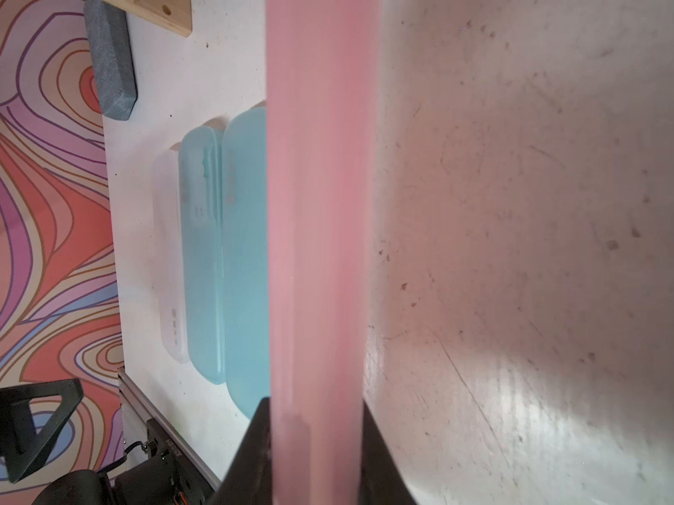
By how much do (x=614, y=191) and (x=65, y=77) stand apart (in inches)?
30.85

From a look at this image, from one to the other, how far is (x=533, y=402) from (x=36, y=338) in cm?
72.5

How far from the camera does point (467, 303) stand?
0.130 m

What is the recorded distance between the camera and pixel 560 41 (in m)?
0.105

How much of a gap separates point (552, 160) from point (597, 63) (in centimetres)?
2.9

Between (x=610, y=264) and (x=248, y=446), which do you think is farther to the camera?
(x=610, y=264)

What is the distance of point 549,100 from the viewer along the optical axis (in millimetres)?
108

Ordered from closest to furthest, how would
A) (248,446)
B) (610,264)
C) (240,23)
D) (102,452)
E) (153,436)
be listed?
(248,446) → (610,264) → (240,23) → (153,436) → (102,452)

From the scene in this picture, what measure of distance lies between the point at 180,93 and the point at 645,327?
0.379 meters

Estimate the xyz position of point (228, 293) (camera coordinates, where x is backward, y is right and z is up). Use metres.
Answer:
(-0.236, -0.093, -0.033)

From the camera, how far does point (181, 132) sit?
29.9 centimetres

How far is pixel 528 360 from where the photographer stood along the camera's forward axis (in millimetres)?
118

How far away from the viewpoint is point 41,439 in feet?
0.669

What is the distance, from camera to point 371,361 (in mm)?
163

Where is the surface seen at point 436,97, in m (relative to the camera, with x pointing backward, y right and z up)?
(-0.132, 0.044, 0.066)

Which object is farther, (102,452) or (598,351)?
(102,452)

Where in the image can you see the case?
[316, 219]

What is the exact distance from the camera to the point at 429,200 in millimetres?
137
